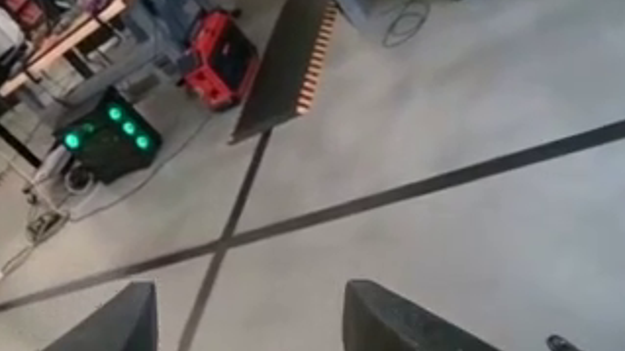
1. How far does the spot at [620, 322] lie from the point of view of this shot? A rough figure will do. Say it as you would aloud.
one hundred forty-eight centimetres
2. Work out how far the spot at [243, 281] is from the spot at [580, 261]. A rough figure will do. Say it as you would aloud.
one hundred fourteen centimetres
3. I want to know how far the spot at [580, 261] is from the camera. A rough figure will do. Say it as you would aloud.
one hundred sixty-four centimetres
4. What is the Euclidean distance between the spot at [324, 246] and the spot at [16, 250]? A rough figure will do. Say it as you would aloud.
two hundred fifty-eight centimetres
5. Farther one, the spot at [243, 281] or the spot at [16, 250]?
the spot at [16, 250]
